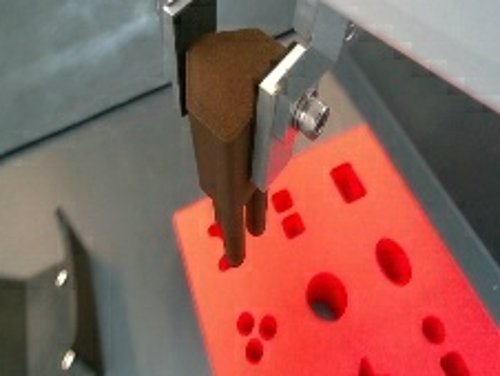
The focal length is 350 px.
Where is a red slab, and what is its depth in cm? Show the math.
Pixel: (350, 288)
Edge pixels: (214, 375), (455, 263)
Size in pixels = sqrt((455 - 214)^2 + (375 - 263)^2) = 266 px
True size: about 22.9 cm
Depth = focal length * true size / size in pixels = 350 * 22.9 / 266 = 30.1 cm
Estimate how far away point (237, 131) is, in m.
0.115
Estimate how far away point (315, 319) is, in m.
0.304
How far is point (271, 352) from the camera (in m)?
0.296
